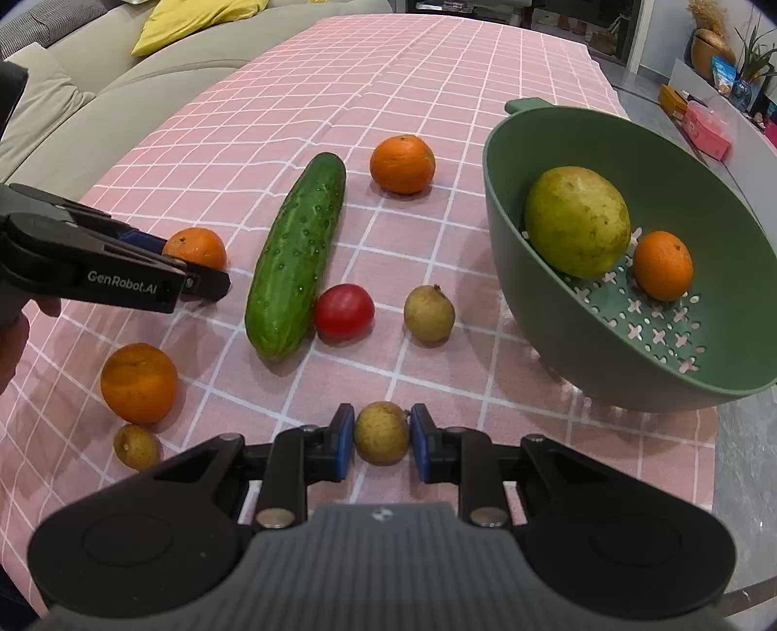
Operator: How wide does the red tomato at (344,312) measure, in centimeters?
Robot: The red tomato at (344,312): about 3.1 cm.
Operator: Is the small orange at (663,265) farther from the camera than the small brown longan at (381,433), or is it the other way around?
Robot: The small orange is further away.
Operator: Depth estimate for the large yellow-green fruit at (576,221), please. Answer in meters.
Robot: The camera is 0.168 m from the large yellow-green fruit at (576,221).
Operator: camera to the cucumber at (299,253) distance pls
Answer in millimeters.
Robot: Somewhere near 184 mm.
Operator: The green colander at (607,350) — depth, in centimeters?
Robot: It's about 10.7 cm away.
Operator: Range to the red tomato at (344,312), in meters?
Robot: Estimated at 0.180 m.
